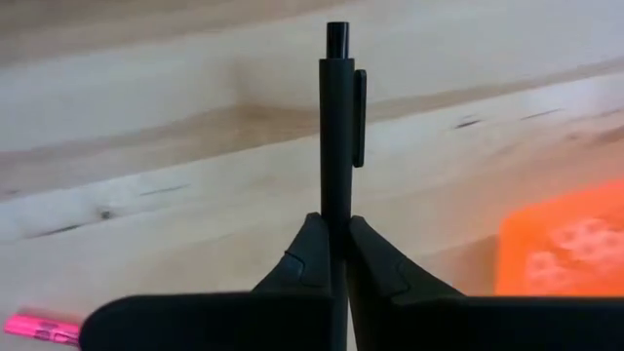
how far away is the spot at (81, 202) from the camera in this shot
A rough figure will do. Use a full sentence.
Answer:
The spot at (81, 202) appears at a camera distance of 6 inches.
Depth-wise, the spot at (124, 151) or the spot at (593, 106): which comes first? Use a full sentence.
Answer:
Looking at the spot at (124, 151) and the spot at (593, 106), the camera sits closer to the spot at (124, 151).
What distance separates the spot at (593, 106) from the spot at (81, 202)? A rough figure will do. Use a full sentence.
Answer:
The vector from the spot at (593, 106) to the spot at (81, 202) has a length of 11 inches.
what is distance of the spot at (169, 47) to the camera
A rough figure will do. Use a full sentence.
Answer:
The spot at (169, 47) has a depth from the camera of 6 inches.
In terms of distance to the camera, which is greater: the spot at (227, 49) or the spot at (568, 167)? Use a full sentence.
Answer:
Comparing how far the spot at (227, 49) and the spot at (568, 167) are from the camera, the farther is the spot at (568, 167).
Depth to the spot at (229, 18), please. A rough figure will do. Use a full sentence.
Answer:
From where the picture was taken, the spot at (229, 18) is about 6 inches away.
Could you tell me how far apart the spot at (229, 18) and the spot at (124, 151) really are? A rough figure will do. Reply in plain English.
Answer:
Straight-line distance, the spot at (229, 18) to the spot at (124, 151): 3 inches.
